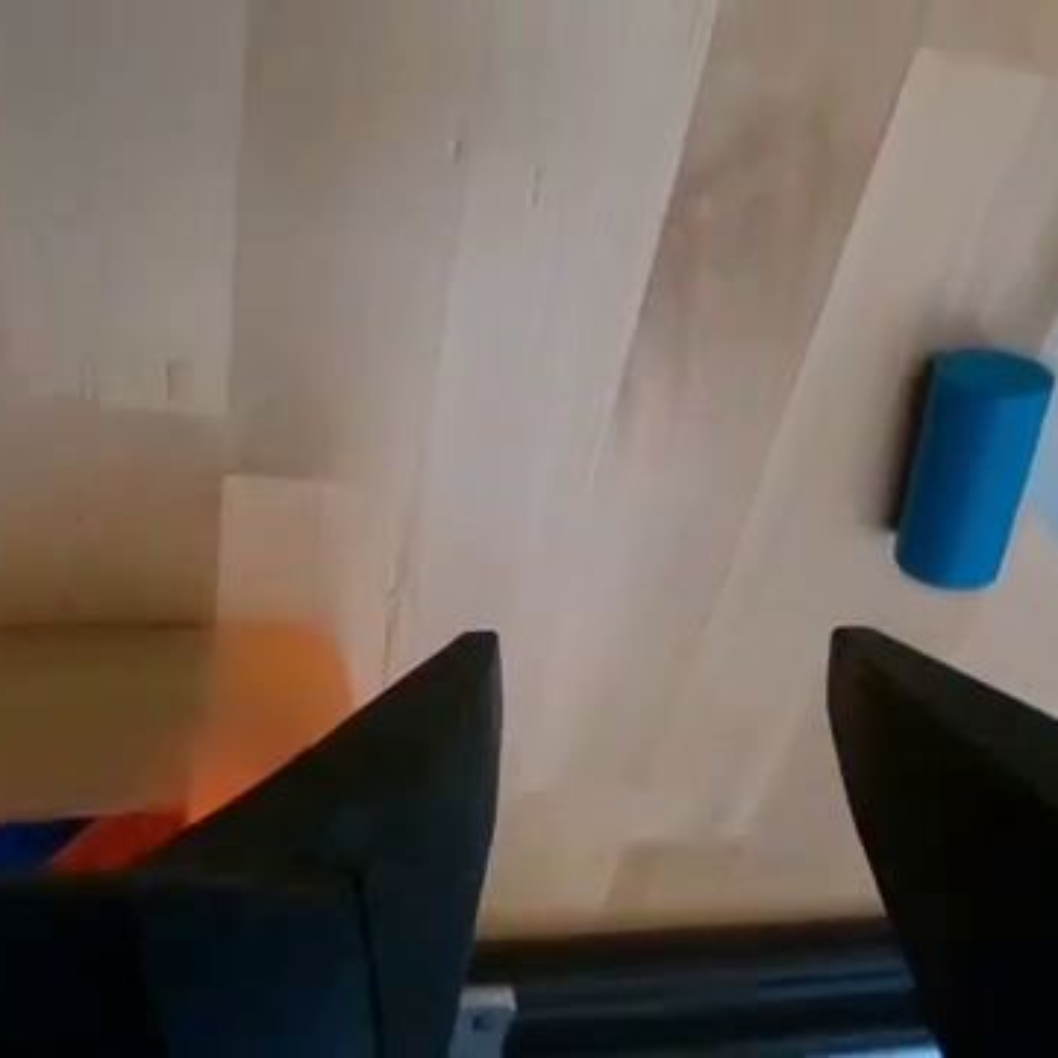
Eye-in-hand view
What's the depth of the blue cylinder at 968,465 in this frame? Report lengths in mm. Reply in plain English.
=> From where the picture was taken, the blue cylinder at 968,465 is about 245 mm away.
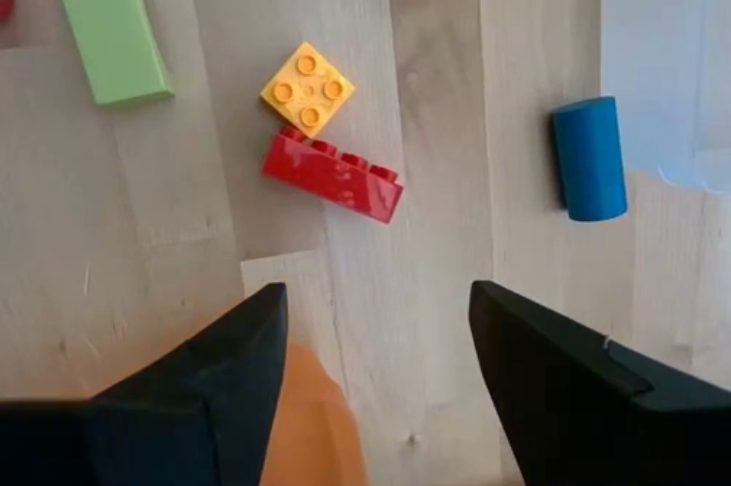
What's the depth of the red block at 330,175 in this frame? Report lengths in mm. Reply in plain English.
=> From where the picture was taken, the red block at 330,175 is about 214 mm away.
